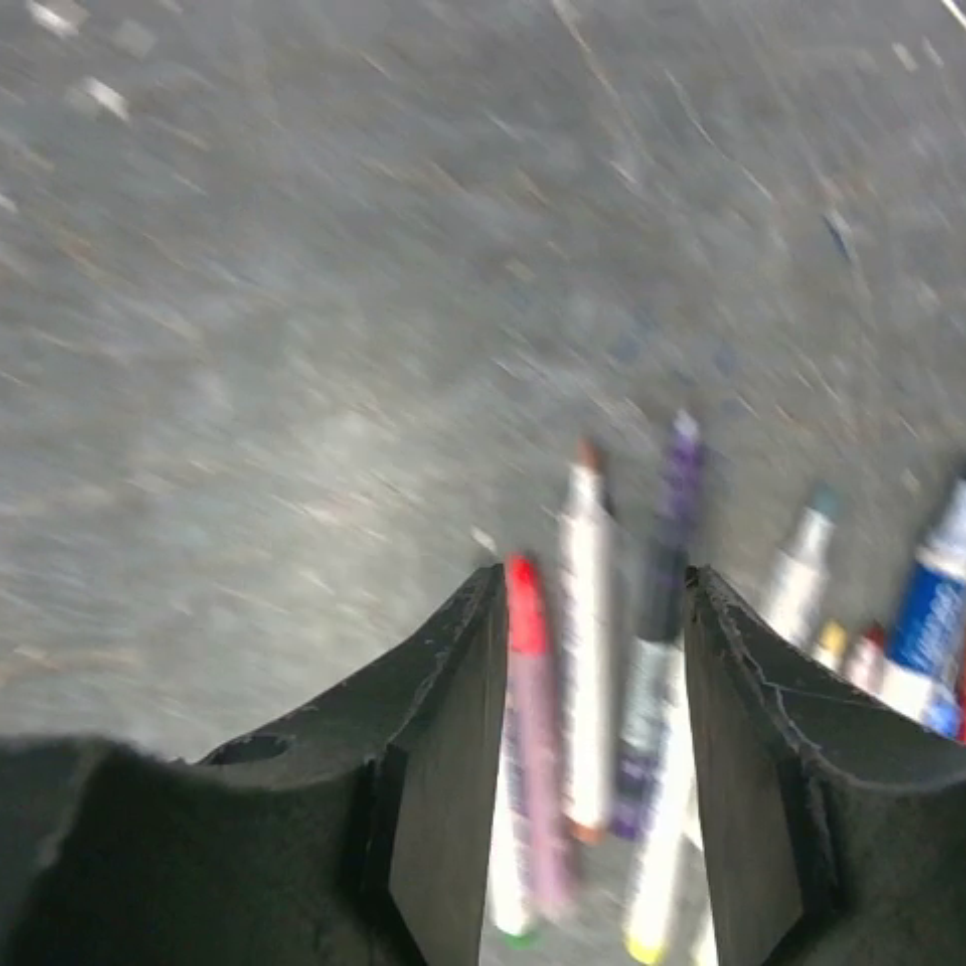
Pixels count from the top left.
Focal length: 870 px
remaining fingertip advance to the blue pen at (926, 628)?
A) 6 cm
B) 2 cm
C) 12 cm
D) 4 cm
D

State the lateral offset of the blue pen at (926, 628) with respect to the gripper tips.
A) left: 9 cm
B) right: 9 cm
B

